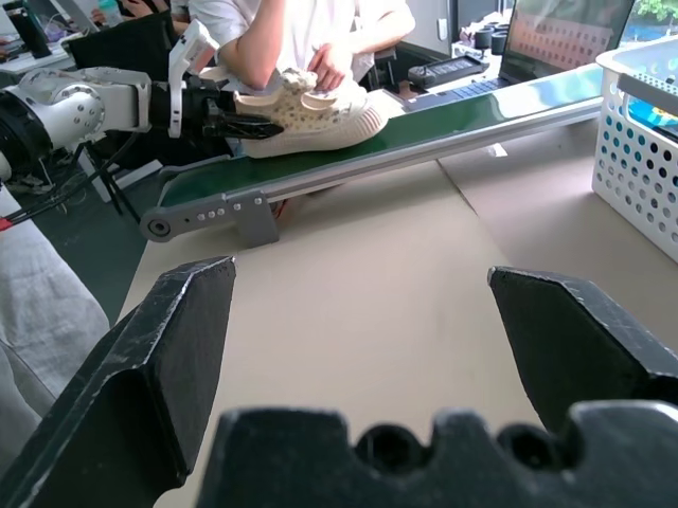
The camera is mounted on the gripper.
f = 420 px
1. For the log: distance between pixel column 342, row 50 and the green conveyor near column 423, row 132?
Best guess: 45.0 centimeters.
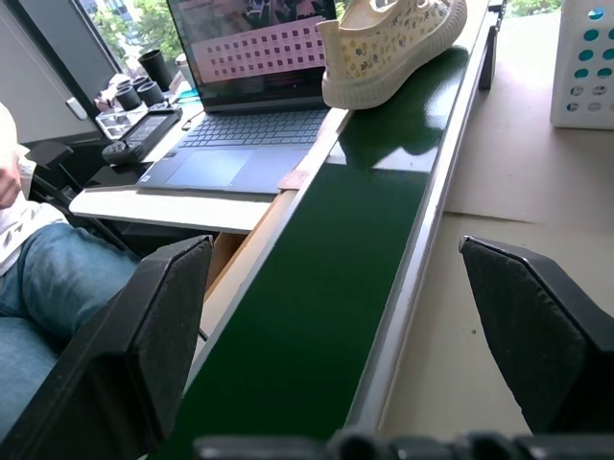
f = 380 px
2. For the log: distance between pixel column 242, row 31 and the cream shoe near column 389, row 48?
Best guess: 50.0 centimeters.
